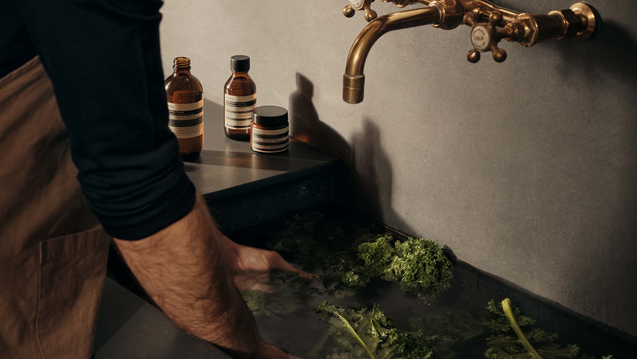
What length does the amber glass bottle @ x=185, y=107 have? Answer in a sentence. Measured along its longest side, the amber glass bottle @ x=185, y=107 is about 0.15 m.
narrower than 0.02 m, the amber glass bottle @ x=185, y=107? No.
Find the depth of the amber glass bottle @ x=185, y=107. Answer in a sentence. Along the camera's viewing axis, the amber glass bottle @ x=185, y=107 is 1.44 m out.
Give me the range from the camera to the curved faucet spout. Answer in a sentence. The distance between the lens and the curved faucet spout is 1.07 m.
